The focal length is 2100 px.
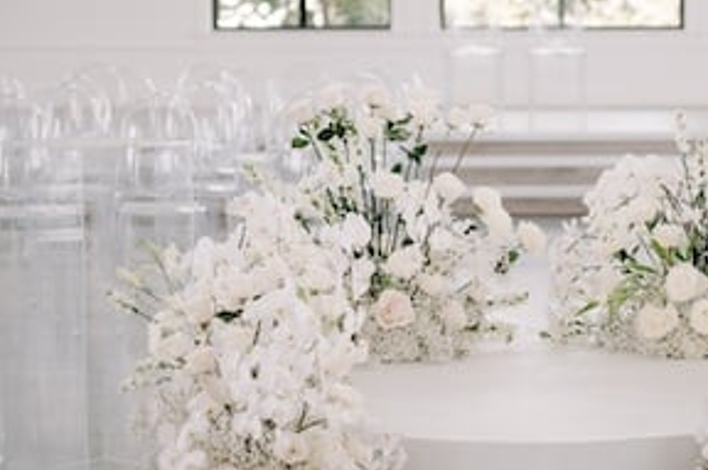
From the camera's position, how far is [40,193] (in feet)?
29.3

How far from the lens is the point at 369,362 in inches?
259

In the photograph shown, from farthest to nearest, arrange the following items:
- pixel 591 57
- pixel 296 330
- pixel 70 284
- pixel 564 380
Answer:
pixel 591 57
pixel 70 284
pixel 564 380
pixel 296 330

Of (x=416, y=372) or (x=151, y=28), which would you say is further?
(x=151, y=28)

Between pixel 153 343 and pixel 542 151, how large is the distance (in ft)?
24.8

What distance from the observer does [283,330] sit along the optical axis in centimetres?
527

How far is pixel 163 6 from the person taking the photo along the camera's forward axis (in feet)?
49.7

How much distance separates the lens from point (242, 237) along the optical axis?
5779mm

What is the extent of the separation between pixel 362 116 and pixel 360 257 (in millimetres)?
456

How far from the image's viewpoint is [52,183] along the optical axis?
31.1 feet

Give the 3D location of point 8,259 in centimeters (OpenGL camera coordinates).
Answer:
(-175, -12, -1089)

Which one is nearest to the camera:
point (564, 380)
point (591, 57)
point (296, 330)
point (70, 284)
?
point (296, 330)

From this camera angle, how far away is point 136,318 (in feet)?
29.0

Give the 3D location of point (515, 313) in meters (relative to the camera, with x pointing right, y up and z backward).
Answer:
(0.63, -0.31, -8.30)

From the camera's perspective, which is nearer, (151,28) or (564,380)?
(564,380)

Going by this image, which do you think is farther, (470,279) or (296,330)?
(470,279)

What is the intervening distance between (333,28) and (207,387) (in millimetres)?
10022

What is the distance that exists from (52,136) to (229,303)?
15.2 feet

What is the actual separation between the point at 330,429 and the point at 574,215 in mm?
6981

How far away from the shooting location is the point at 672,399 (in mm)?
5934

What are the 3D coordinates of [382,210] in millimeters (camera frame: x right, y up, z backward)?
(89, 77, -6645)

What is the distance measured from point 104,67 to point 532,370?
9.01 metres

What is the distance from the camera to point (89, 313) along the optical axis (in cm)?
916
